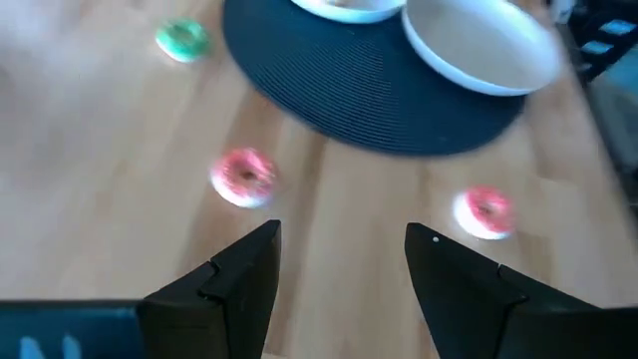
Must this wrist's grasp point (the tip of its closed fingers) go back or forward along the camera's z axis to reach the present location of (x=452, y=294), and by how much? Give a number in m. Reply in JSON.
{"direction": "back", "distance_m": 0.031}

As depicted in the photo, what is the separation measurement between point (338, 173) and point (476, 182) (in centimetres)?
13.7

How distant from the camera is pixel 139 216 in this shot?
23.3 centimetres

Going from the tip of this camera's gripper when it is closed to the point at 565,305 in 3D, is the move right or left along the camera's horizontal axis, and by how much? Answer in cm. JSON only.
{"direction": "right", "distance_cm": 3.4}

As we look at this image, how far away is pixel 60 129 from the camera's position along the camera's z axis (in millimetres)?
256

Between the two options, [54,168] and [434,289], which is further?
[54,168]

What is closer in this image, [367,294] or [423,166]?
[367,294]

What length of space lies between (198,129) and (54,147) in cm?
10.7

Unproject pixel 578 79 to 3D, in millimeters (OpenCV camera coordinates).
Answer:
(354, -143, 440)

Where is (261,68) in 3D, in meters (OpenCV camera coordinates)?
(-0.061, -0.117, 0.330)

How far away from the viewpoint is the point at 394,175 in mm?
296

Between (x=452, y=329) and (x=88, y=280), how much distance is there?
22.4 centimetres

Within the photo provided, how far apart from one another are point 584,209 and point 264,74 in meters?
0.35

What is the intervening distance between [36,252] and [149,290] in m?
0.08

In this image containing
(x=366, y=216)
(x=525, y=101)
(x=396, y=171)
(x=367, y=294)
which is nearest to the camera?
(x=367, y=294)

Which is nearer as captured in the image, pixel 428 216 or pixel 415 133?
pixel 428 216

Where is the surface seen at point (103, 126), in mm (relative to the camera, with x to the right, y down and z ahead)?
(-180, -47, 265)

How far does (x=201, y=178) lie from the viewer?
0.848 ft

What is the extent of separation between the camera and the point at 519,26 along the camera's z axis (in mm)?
427

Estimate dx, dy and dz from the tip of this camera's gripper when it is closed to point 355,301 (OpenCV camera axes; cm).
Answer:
(1.5, 6.7, 12.3)

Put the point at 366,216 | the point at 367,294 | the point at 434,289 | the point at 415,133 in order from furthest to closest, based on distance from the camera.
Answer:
the point at 415,133, the point at 366,216, the point at 367,294, the point at 434,289

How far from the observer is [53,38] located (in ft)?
0.99

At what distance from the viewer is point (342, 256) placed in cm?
24.8

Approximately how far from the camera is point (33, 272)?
0.20 metres

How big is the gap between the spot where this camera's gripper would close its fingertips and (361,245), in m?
0.15

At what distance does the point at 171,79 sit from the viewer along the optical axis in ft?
1.00

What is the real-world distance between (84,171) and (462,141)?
0.34 m
